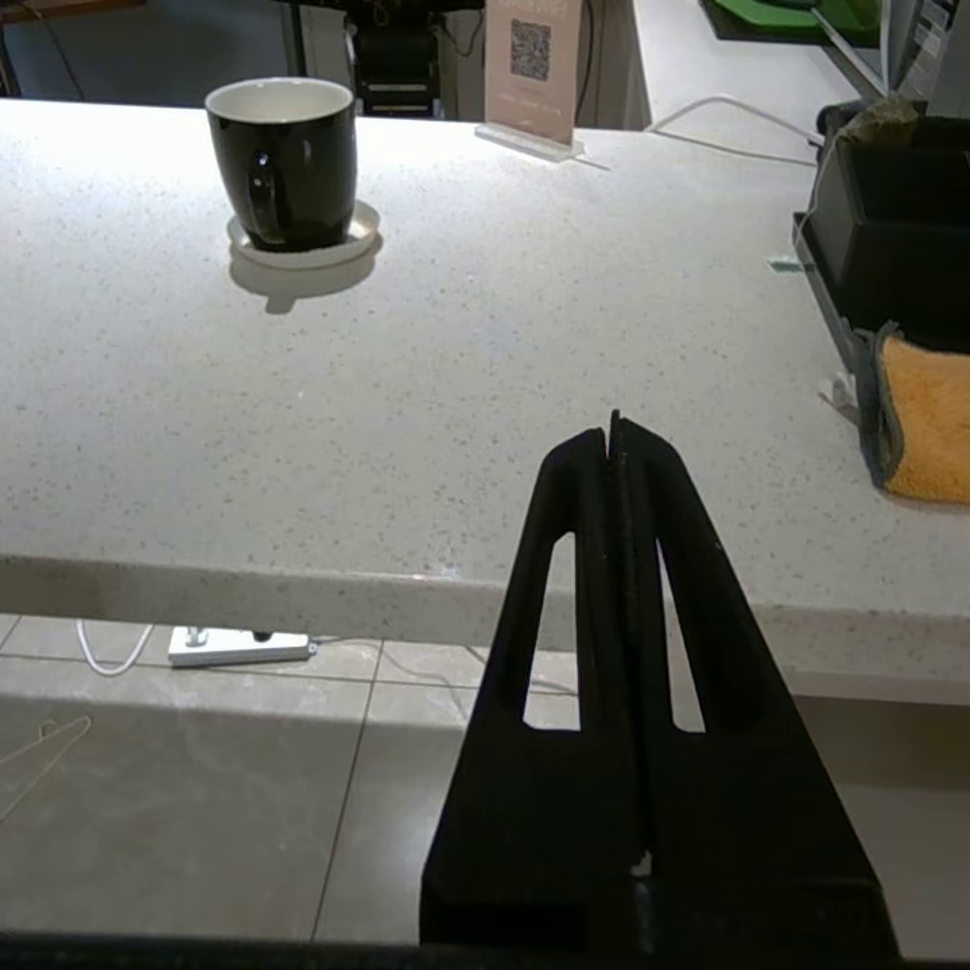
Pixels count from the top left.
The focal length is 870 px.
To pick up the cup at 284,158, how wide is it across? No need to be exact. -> 8 centimetres.
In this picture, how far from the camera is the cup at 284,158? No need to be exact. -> 51 centimetres.
